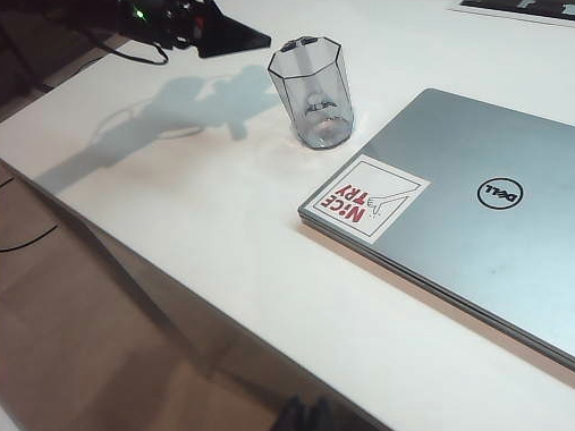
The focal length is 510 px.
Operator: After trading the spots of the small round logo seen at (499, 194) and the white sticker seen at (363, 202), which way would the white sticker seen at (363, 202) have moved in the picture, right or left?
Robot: right
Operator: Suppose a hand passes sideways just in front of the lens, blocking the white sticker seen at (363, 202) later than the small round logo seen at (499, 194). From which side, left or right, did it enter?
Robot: right
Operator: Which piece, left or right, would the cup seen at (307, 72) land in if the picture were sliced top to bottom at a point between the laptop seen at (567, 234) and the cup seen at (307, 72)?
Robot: left
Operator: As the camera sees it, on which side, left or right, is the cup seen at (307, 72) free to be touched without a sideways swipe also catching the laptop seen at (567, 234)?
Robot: left
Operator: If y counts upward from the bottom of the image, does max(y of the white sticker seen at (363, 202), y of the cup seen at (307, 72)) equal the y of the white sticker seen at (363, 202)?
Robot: no
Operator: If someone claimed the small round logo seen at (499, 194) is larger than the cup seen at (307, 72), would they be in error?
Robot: yes
